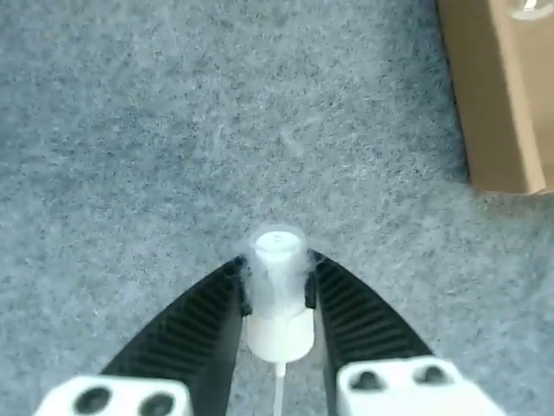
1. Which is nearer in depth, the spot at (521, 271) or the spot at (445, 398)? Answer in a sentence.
The spot at (445, 398) sits closer.
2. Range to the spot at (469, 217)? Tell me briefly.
0.167 m from the camera.
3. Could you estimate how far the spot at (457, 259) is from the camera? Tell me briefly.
About 0.169 m from the camera.
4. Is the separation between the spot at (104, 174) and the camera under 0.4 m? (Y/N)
Y.
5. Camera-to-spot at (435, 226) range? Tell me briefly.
Approximately 0.168 m.
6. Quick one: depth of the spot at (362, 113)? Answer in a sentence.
The spot at (362, 113) sits about 0.164 m away.
